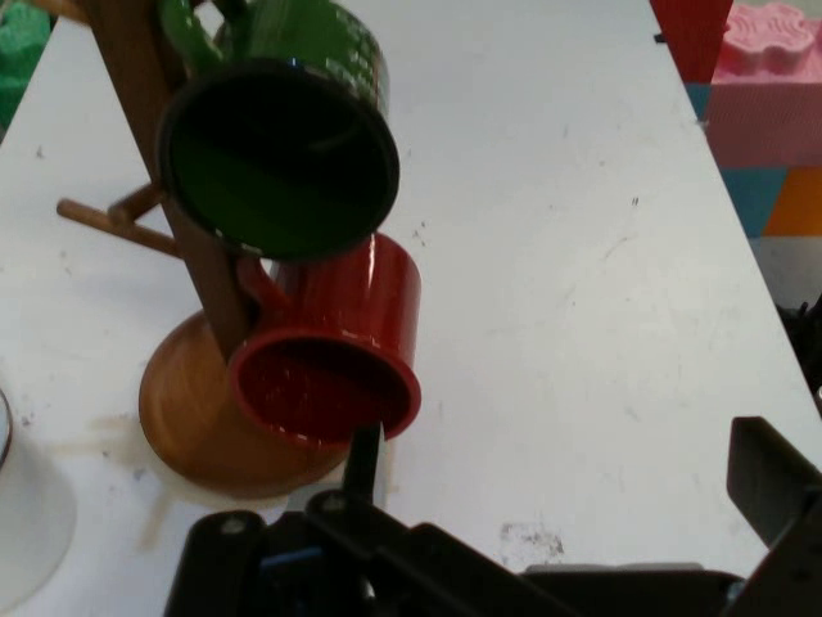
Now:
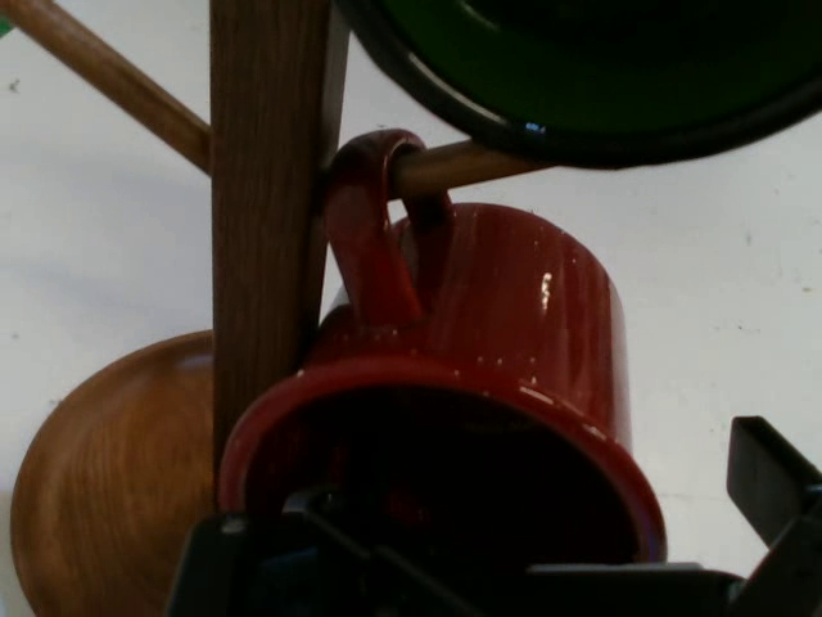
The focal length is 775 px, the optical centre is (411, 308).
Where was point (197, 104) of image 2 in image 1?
hidden
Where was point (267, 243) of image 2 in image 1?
[218, 286]
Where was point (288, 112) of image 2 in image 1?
[207, 240]
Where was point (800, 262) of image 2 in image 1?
[603, 144]
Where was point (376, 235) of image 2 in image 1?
[260, 278]
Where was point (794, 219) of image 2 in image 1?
[604, 106]
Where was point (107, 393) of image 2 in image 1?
[169, 354]
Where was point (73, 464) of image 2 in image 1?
[163, 395]
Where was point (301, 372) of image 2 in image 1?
[245, 342]
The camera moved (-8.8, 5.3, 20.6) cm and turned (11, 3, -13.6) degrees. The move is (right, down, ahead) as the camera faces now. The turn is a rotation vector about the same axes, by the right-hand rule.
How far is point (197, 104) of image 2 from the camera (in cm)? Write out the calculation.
Same point in image 1: hidden, so can't triangulate
Estimated depth ≈ 49.0 cm
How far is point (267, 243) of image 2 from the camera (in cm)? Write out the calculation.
Same point in image 1: (218, 286)
Lens distortion: small
Corrected for the turn = (218, 286) rotated by (-11, -3, 13.6) degrees = (166, 384)
Parallax in y = 384 − 243 = 141 px
Pixels from centre = 384 − 308 = 76 px
Depth = (focal length × move down − pixels from centre × move ahead) ÷ parallax = (775 × 5.3 − 76 × 20.6) ÷ 141 = (4107.5 − 1565.6) ÷ 141 = 2541.9 ÷ 141 = 18.0 cm
